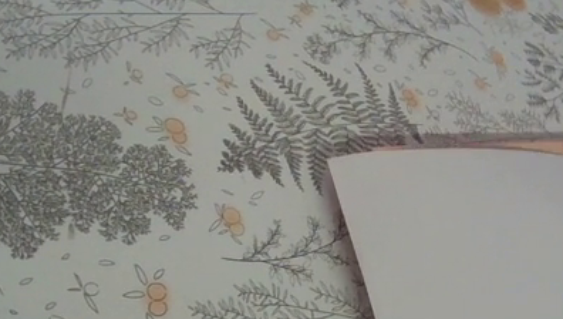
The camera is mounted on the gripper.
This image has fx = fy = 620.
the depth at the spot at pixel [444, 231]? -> It's roughly 0.379 metres from the lens.
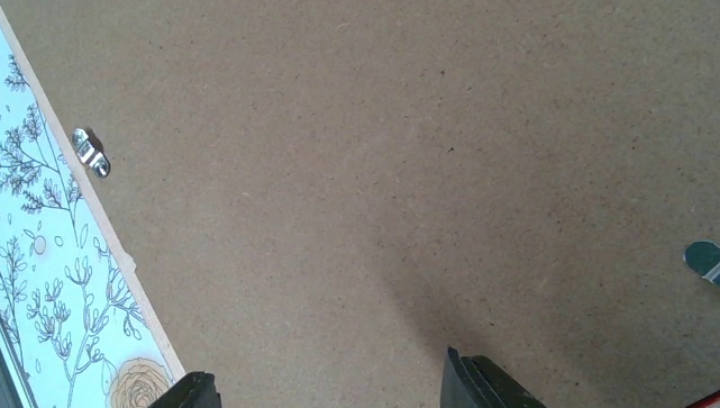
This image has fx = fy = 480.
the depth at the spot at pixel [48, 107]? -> It's roughly 0.197 metres from the lens.
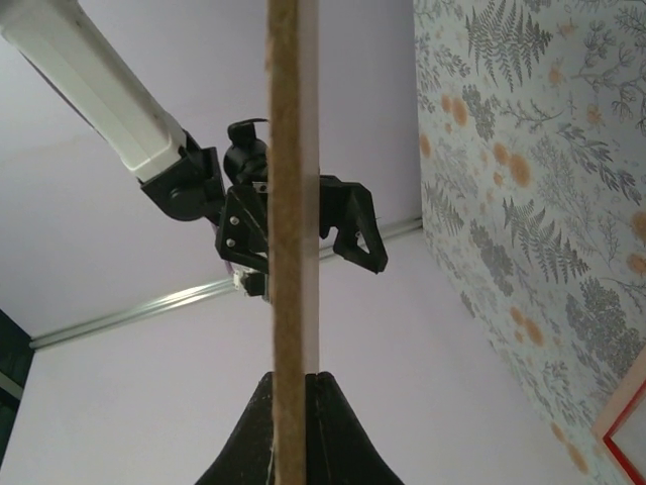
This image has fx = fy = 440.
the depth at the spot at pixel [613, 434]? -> It's roughly 0.501 metres from the lens.
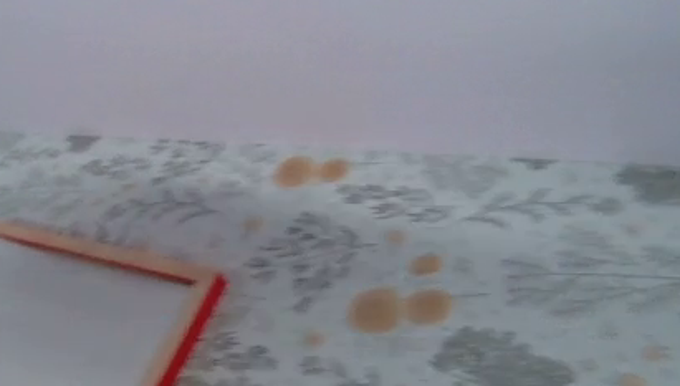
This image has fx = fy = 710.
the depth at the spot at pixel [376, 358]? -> It's roughly 0.525 metres from the lens.
